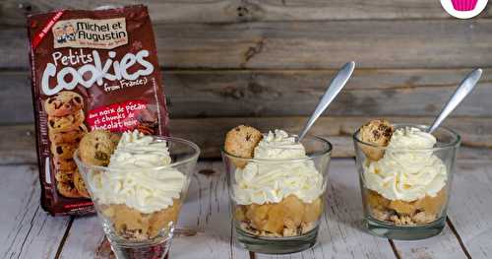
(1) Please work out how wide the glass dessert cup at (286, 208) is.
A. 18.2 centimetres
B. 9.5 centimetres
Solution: B
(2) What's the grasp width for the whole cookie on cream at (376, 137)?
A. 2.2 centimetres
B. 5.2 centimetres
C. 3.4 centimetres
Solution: C
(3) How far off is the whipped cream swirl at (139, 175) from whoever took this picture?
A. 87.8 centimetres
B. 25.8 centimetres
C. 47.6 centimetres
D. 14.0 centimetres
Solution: A
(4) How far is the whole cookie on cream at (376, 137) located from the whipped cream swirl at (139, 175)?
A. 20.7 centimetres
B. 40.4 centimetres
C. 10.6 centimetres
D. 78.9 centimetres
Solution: A
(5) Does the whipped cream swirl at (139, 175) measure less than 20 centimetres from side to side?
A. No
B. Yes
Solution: B
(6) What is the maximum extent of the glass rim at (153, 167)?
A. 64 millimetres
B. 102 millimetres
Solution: B
